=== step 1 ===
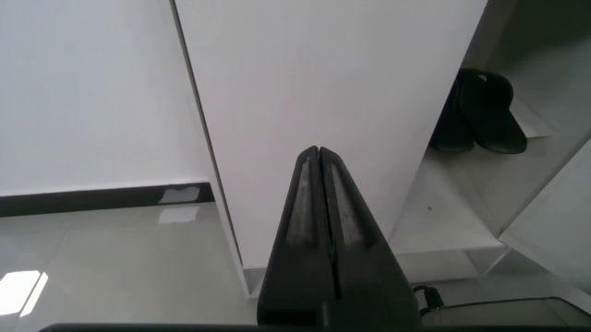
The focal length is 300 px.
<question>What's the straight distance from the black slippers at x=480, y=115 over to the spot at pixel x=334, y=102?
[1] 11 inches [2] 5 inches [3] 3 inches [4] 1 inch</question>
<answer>[1]</answer>
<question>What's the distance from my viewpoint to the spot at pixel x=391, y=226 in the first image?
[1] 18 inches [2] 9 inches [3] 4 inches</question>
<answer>[1]</answer>
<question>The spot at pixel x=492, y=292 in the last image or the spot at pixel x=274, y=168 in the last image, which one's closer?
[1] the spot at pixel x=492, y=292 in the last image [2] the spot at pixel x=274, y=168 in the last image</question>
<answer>[2]</answer>
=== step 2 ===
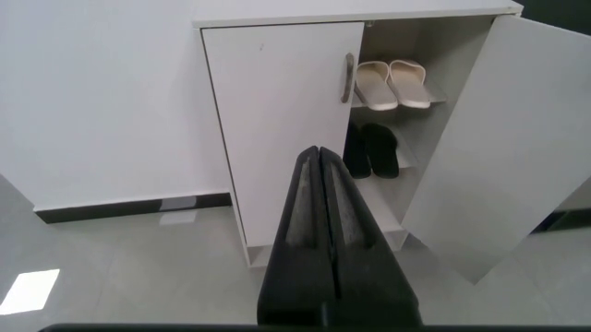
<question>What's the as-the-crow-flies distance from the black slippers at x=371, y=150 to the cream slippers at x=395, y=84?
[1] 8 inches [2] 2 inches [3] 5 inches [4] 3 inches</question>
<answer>[1]</answer>
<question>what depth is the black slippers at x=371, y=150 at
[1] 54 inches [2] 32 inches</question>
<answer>[2]</answer>
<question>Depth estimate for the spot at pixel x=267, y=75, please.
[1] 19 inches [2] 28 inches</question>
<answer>[1]</answer>
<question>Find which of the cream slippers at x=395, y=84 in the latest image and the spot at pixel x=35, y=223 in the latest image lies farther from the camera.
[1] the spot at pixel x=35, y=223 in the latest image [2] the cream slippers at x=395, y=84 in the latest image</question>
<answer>[1]</answer>
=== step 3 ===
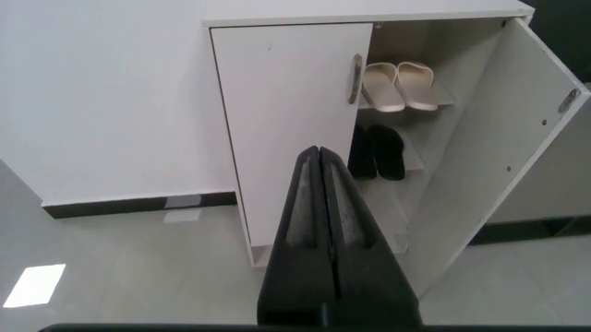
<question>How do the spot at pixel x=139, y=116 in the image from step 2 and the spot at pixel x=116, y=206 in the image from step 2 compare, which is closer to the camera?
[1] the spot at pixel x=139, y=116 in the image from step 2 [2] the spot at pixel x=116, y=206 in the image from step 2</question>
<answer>[1]</answer>
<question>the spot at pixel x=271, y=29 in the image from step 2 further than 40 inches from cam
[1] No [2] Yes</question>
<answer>[1]</answer>
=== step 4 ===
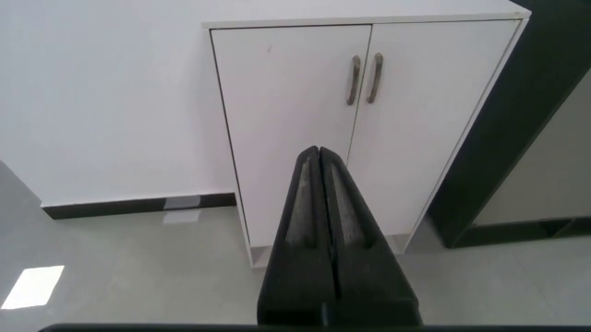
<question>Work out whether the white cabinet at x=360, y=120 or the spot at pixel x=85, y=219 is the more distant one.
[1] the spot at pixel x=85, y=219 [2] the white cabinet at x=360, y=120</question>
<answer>[1]</answer>
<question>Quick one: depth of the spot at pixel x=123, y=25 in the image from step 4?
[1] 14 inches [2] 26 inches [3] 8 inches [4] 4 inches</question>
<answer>[2]</answer>
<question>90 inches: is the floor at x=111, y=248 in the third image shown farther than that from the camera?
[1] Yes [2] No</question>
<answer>[2]</answer>
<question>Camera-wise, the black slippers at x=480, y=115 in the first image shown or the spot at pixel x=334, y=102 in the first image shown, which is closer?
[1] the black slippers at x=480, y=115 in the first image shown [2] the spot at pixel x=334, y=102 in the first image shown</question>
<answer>[2]</answer>
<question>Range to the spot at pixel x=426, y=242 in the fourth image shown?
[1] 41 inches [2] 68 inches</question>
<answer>[1]</answer>
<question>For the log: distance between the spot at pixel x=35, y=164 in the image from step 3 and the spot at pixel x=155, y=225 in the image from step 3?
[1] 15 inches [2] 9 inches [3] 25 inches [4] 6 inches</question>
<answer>[1]</answer>
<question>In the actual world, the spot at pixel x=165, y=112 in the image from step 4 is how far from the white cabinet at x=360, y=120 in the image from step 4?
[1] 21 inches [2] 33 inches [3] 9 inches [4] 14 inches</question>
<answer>[1]</answer>
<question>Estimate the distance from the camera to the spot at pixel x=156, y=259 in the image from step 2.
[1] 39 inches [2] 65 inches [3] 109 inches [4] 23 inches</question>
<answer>[1]</answer>
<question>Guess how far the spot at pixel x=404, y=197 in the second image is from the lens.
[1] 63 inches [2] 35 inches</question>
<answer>[2]</answer>
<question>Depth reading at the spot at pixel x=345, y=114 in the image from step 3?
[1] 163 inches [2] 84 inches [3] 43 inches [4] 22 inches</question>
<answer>[4]</answer>
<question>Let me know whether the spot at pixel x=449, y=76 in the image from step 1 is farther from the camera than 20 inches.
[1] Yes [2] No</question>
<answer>[2]</answer>
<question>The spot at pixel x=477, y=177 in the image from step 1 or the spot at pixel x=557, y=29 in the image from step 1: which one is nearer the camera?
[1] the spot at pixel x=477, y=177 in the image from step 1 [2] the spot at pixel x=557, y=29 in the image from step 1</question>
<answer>[2]</answer>
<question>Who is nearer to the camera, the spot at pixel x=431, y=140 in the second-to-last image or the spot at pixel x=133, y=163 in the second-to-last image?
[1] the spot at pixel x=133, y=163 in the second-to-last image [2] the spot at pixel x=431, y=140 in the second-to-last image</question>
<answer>[2]</answer>
